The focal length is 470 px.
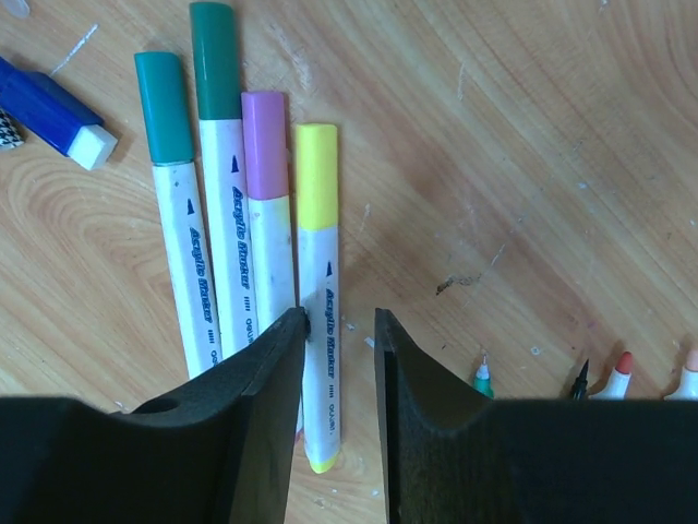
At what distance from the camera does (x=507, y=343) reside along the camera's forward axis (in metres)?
0.16

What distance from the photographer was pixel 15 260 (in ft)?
0.55

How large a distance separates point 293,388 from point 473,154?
84 millimetres

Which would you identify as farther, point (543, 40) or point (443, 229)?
point (443, 229)

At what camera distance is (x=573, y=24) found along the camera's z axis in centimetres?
12.4

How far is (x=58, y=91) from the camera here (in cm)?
14.1

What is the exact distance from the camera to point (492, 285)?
0.496 ft

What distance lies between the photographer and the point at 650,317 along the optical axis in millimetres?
149

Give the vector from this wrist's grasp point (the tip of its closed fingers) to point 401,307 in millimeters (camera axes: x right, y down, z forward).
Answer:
(21, -4, 8)

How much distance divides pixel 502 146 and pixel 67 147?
0.423 ft

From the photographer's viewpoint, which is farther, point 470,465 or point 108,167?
point 108,167

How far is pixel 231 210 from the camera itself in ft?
0.47

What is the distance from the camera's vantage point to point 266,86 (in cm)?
13.8

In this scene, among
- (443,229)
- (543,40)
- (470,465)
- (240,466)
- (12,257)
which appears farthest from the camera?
(12,257)

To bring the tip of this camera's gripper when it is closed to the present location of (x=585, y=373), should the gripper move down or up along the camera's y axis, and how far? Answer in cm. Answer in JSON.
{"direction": "down", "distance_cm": 1.8}

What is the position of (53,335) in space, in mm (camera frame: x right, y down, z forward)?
(-110, 28, 177)

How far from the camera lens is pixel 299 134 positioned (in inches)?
5.31

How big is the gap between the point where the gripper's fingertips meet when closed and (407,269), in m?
0.03

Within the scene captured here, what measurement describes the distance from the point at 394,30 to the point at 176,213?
8.4cm

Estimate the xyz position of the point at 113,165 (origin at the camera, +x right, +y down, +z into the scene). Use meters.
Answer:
(-0.076, -0.031, 0.151)

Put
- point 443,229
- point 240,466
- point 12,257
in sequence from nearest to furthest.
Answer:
point 240,466 < point 443,229 < point 12,257

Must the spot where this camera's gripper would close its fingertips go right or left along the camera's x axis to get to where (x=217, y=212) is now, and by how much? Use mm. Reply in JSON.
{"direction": "left", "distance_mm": 37}

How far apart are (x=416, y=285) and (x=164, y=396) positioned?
0.09 meters

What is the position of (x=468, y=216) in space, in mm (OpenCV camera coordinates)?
(37, -14, 144)

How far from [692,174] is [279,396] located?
131mm

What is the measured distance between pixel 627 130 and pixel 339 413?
0.13 meters

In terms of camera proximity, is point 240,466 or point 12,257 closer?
point 240,466
